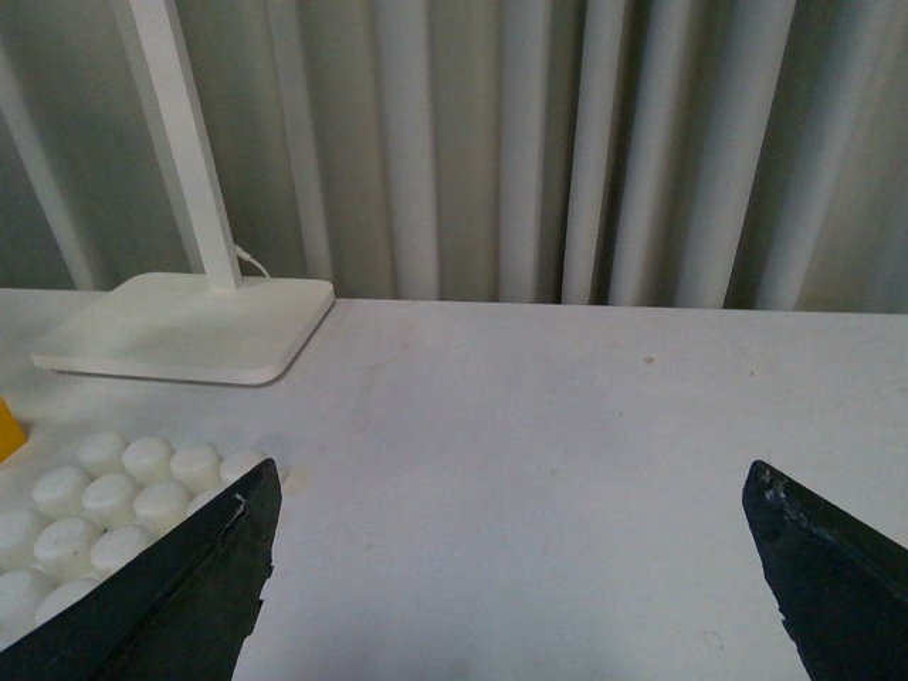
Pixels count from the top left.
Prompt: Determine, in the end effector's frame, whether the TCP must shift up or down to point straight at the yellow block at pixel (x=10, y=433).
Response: down

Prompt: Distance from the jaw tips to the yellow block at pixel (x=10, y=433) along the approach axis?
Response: 207 mm

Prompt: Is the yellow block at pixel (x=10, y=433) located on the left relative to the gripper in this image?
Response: yes

